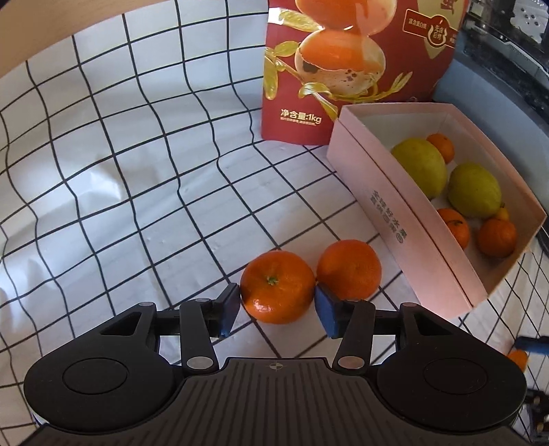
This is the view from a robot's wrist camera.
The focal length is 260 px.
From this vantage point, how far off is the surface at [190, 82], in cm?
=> Looks like 22cm.
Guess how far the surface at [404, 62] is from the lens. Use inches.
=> Its depth is about 8in.
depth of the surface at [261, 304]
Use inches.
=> Around 6in.
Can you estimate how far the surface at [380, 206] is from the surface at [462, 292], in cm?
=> roughly 10cm
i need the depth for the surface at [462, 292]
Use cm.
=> The depth is 14cm.
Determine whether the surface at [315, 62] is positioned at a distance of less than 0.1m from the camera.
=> nope
